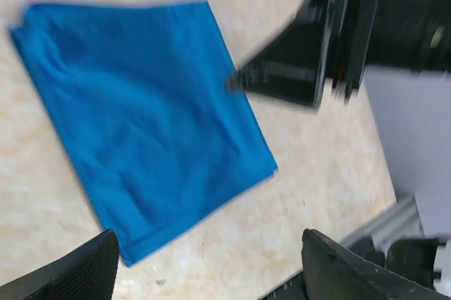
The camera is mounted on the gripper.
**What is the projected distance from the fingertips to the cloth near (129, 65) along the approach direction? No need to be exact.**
about 27 centimetres

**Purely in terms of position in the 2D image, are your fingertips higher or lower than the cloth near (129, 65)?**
lower

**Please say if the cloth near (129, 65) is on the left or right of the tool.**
left

